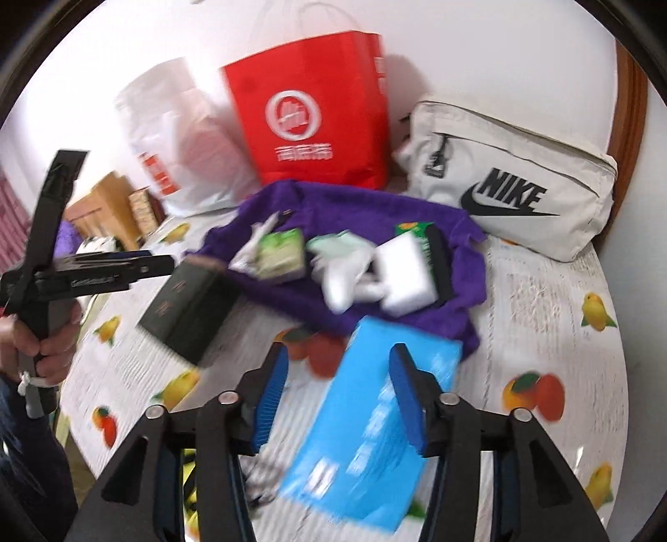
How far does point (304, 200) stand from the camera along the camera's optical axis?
417 millimetres

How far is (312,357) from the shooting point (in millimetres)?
255

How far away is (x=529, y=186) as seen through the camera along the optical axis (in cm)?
24.2

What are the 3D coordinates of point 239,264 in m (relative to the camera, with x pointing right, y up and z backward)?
(-0.126, 0.025, -0.310)

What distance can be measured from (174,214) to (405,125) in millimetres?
521

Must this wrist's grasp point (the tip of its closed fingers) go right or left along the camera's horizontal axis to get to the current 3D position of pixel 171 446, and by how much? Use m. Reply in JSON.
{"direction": "left", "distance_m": 0.053}

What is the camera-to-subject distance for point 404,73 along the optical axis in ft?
1.035

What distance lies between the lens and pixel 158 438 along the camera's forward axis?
50 millimetres

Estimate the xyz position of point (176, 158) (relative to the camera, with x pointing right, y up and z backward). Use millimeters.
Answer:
(-274, 210, -330)

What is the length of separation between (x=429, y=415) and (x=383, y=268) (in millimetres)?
205

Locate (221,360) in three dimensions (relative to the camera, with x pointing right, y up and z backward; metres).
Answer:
(-0.135, -0.088, -0.265)

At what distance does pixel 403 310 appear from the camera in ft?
0.816

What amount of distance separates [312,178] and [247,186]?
5.72 inches

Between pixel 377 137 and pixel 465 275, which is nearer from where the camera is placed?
pixel 465 275

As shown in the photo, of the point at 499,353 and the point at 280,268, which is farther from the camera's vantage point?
the point at 280,268

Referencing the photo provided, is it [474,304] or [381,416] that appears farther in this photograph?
[474,304]

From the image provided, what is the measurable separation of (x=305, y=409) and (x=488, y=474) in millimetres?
185

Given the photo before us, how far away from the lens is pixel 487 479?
14.7 centimetres

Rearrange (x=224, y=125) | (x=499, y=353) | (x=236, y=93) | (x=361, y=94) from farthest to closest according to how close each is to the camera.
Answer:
(x=224, y=125) > (x=236, y=93) > (x=361, y=94) > (x=499, y=353)

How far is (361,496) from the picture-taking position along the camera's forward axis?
0.122m

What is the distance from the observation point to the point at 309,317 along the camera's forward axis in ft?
0.871

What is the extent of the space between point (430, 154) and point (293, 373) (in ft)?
1.079

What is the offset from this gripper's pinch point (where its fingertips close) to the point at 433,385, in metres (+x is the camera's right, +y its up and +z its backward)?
(0.034, -0.001, 0.045)

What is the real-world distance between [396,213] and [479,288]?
0.171 metres

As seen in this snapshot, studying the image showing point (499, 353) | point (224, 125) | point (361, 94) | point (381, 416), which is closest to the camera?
point (381, 416)

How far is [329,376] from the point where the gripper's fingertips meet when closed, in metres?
0.124

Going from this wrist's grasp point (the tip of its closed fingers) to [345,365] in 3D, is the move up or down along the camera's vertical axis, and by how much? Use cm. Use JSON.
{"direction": "down", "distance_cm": 2.5}
